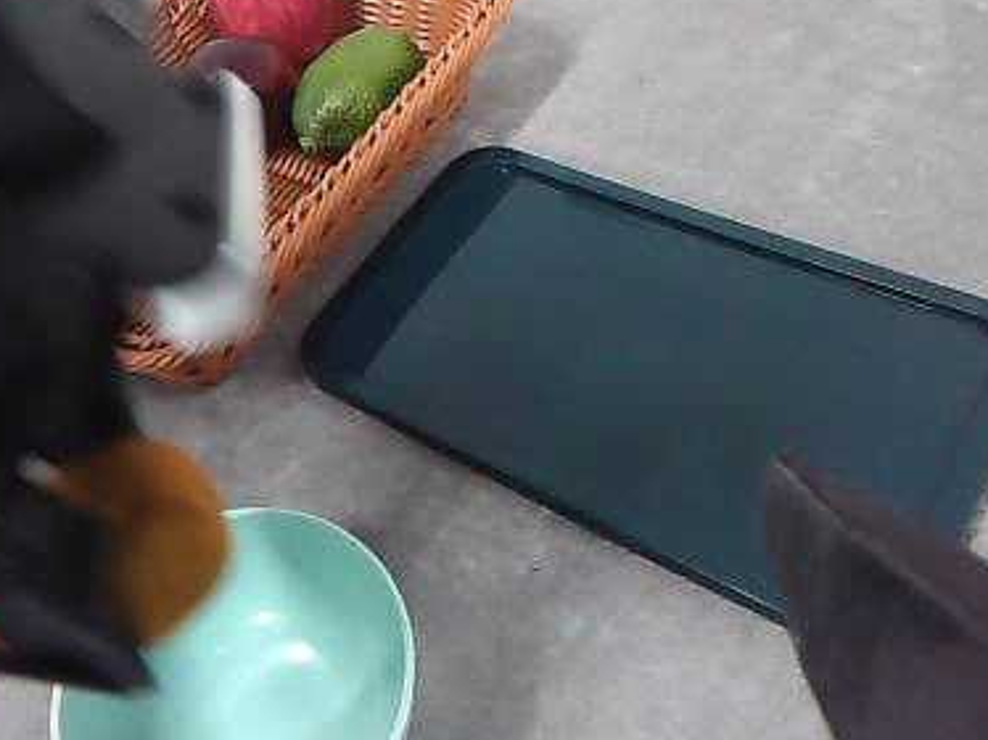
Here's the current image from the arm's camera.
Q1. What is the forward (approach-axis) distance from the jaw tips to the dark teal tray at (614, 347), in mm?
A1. 343 millimeters

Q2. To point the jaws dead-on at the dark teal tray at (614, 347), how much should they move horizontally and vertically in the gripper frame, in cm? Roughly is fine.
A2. 12 centimeters right, 16 centimeters down

